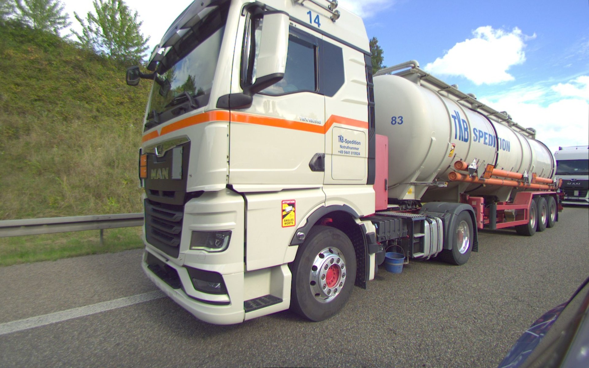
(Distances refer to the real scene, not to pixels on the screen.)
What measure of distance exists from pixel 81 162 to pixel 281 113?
1173cm

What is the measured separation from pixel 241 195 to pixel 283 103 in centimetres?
93

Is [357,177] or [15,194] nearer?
[357,177]

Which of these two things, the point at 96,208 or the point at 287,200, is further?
the point at 96,208

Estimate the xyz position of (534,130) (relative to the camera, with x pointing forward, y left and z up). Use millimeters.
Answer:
(10978, -8791, 1727)

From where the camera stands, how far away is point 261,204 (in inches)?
107

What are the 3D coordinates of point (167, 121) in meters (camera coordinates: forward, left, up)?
(3.32, 1.34, 0.62)

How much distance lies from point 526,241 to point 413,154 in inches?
195

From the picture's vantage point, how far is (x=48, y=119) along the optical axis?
12.8 metres

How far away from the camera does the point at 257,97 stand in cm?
271

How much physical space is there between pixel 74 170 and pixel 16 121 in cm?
338

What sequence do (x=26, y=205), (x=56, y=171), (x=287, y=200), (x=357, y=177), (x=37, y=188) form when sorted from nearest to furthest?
1. (x=287, y=200)
2. (x=357, y=177)
3. (x=26, y=205)
4. (x=37, y=188)
5. (x=56, y=171)

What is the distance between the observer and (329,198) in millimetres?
3258

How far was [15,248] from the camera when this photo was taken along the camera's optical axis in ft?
24.5

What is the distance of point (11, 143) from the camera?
1109 cm

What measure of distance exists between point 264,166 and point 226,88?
72cm

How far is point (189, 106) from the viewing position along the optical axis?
285 centimetres

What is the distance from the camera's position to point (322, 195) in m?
3.19

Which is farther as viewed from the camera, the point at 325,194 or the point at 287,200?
the point at 325,194

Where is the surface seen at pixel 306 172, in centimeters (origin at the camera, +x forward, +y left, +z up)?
(307, -16, 8)

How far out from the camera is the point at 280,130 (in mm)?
2855

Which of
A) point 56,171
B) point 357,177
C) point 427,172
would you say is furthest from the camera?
point 56,171

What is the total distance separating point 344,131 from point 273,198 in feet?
4.04
